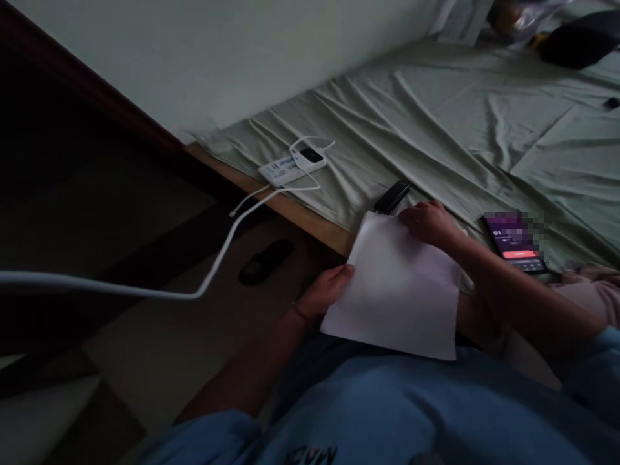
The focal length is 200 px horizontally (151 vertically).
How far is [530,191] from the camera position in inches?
13.49

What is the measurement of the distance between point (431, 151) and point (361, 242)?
14.44 inches

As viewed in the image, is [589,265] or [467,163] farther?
[467,163]

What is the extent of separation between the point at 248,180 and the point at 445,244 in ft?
1.544

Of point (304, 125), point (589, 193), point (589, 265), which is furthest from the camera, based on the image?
point (304, 125)

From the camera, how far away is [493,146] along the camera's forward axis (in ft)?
1.376

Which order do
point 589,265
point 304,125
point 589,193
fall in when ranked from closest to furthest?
point 589,265 < point 589,193 < point 304,125

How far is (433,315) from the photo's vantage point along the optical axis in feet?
0.891

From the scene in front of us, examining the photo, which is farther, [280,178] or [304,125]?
[304,125]

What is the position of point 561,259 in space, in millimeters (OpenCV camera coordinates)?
(481, 70, 273)

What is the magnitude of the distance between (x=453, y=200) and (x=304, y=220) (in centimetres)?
33.8

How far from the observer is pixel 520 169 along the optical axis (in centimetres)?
36.9

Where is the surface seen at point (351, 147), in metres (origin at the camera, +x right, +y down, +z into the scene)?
(0.107, -0.287, 0.517)

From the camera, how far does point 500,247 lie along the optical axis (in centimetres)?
30.9

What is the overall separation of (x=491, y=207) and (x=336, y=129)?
478 mm

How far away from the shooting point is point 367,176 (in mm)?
466

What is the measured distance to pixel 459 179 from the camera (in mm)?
404

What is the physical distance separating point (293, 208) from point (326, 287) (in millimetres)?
239

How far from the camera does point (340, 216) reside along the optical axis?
43.2 cm

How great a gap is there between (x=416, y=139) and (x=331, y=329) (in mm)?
597

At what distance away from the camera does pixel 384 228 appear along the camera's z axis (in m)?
0.370

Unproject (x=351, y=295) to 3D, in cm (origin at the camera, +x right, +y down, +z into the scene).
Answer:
(6.9, 14.1, 33.6)

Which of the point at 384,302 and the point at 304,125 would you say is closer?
the point at 384,302
